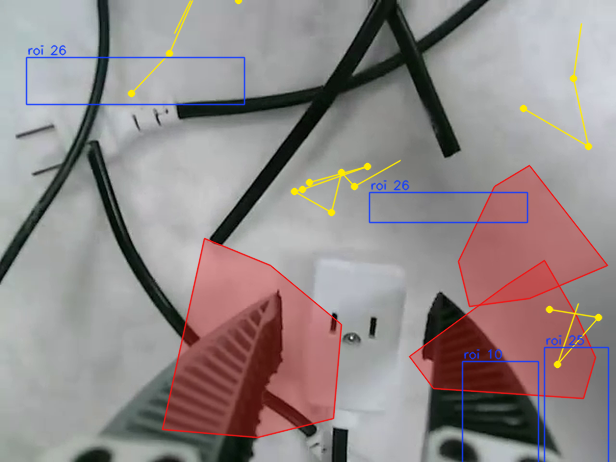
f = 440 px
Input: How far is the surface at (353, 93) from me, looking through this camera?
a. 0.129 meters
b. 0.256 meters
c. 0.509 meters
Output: a.
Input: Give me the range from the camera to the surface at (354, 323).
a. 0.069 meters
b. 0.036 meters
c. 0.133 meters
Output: c.
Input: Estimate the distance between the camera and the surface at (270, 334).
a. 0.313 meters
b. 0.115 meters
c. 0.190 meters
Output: b.
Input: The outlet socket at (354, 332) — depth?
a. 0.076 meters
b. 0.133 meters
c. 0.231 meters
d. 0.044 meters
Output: b.
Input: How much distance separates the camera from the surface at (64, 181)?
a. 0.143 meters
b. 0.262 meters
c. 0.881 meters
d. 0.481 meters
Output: a.
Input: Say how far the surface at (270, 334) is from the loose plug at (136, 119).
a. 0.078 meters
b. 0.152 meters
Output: a.
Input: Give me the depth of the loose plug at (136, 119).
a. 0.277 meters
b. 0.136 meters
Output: b.
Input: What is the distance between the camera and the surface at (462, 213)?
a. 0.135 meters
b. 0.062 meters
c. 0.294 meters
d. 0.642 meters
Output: a.
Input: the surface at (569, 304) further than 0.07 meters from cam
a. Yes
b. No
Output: a.
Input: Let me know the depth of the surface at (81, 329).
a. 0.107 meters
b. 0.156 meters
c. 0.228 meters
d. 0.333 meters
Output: b.
